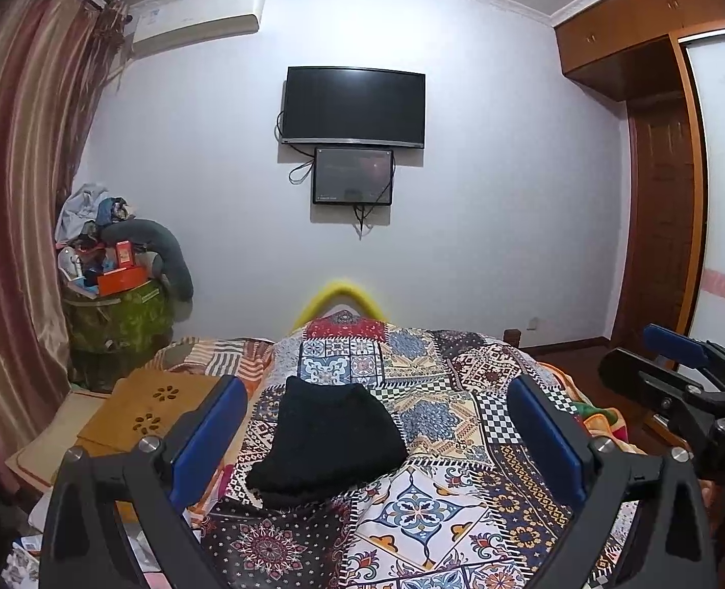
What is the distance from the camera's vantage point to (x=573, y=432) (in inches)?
2.93

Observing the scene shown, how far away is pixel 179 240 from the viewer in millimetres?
1517

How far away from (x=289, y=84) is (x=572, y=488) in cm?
174.9

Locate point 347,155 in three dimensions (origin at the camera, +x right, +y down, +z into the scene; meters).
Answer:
(-0.078, -0.687, 1.447)

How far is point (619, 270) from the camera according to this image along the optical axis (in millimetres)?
1869

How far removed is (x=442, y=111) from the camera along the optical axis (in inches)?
58.61

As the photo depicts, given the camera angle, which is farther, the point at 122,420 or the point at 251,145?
the point at 251,145

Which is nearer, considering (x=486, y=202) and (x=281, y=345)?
(x=281, y=345)

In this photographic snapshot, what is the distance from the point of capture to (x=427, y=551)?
0.853 ft

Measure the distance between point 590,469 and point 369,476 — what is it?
1.499ft

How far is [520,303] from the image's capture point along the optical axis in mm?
1859

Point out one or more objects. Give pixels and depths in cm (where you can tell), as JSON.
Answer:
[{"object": "wardrobe", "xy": [671, 163]}, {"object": "wooden lap tray", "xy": [140, 413], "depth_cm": 59.0}, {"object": "cluttered green bin", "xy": [116, 311], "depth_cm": 112.3}, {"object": "patchwork bedspread", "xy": [426, 521], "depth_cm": 31.1}, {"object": "black pants", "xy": [324, 440], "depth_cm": 51.0}, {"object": "curtain", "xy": [13, 214]}]

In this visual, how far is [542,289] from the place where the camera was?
185.4cm

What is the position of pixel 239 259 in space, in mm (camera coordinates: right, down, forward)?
(-665, -187, 1593)

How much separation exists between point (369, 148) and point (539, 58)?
1.45 metres

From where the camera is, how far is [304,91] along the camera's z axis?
1.34 m

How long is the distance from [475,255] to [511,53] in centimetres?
140.3

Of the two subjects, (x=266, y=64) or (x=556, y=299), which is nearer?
(x=266, y=64)
